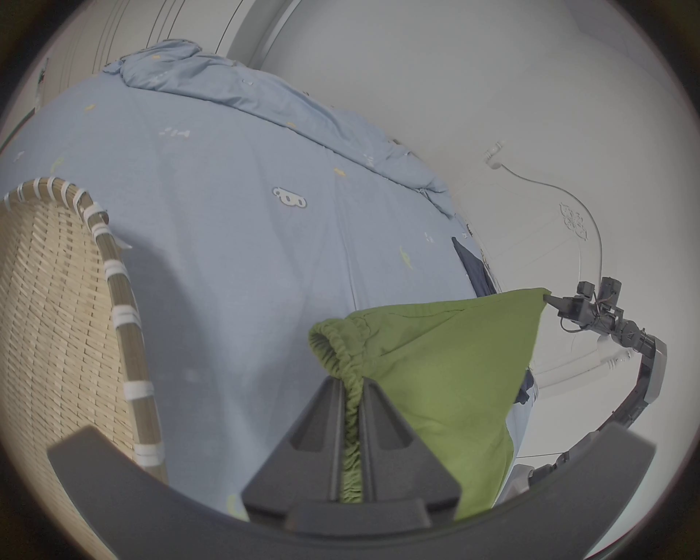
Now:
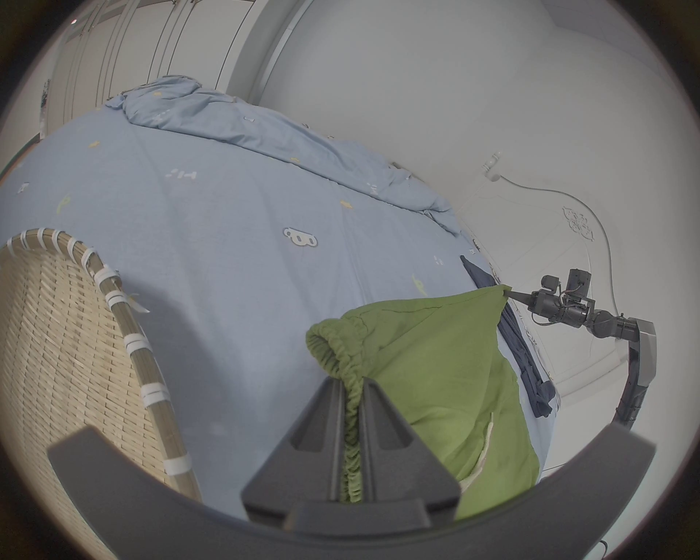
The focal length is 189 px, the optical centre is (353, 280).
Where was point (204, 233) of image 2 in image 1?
[193, 187]
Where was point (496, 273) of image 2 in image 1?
[486, 260]
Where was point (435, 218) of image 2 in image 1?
[431, 198]
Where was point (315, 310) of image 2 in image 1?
[298, 267]
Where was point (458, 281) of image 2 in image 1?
[447, 260]
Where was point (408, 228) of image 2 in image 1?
[401, 202]
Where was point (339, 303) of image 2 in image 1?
[323, 263]
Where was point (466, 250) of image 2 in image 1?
[459, 233]
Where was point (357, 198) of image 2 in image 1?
[352, 168]
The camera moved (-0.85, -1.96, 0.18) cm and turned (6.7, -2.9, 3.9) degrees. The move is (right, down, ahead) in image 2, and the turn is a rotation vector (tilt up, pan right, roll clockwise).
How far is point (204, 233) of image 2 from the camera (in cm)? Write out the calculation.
Same point in image 1: (193, 187)
Lens distortion: too large to triangulate
Depth by eye: about 17.9 cm
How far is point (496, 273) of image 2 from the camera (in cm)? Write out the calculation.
Same point in image 1: (486, 260)
Lens distortion: too large to triangulate
Depth by eye: about 92.8 cm
